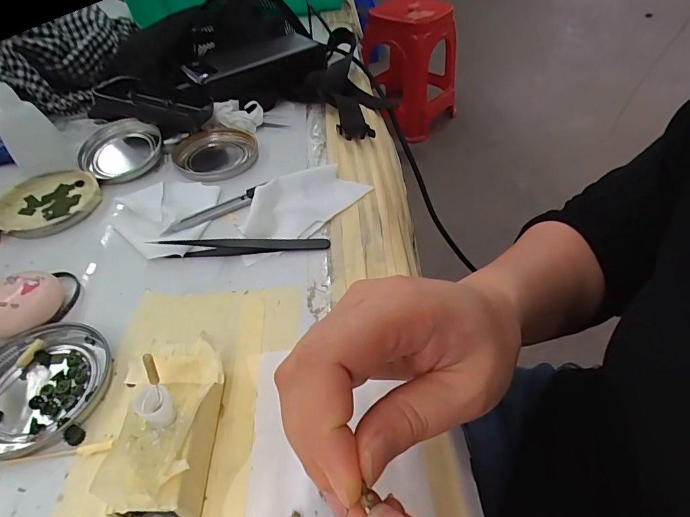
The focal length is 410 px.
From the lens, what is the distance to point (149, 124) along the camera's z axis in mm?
403

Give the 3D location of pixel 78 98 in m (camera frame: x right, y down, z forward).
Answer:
(-0.292, -0.175, 0.454)

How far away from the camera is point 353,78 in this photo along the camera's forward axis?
53.0 centimetres

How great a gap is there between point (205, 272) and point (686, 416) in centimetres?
28.7

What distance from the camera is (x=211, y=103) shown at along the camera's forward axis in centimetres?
41.3

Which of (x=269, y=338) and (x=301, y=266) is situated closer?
(x=269, y=338)

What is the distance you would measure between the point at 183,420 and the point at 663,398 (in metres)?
0.231

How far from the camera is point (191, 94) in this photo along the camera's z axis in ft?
1.390

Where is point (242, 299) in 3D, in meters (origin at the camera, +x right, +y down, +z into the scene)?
(-0.070, 0.028, 0.281)

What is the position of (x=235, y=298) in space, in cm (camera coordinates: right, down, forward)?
(-7.5, 2.7, 28.3)

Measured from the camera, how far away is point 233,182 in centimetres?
37.0

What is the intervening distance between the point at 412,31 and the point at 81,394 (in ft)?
6.029

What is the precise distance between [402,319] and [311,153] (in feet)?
0.977

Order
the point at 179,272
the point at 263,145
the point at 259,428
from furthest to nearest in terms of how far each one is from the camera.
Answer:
the point at 263,145 → the point at 179,272 → the point at 259,428

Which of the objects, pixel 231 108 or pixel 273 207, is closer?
pixel 273 207

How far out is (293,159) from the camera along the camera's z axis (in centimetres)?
40.3

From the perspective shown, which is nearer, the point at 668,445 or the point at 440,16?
the point at 668,445

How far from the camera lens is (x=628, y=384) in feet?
0.766

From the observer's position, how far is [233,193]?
358mm

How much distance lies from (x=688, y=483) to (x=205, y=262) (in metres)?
0.306

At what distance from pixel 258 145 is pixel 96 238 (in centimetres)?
16.9

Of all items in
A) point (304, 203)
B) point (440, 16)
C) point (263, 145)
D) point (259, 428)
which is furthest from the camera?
point (440, 16)

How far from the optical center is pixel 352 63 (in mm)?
519
